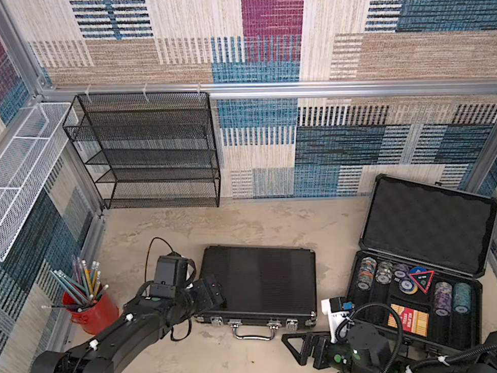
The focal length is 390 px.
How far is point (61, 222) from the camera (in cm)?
107.0
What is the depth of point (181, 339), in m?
0.770
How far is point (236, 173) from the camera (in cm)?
118.8
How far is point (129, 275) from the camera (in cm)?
106.2
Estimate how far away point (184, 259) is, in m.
0.748
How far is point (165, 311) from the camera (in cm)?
66.1
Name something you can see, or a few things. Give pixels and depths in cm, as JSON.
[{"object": "grey poker set case", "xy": [421, 260], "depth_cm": 101.2}, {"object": "bundle of coloured pencils", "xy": [83, 286], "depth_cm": 89.9}, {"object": "black mesh shelf rack", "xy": [140, 150], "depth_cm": 111.6}, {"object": "triangular dealer button", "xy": [423, 279], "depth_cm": 100.0}]
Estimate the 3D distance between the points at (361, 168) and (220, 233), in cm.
47.5
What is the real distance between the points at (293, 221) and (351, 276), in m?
0.269
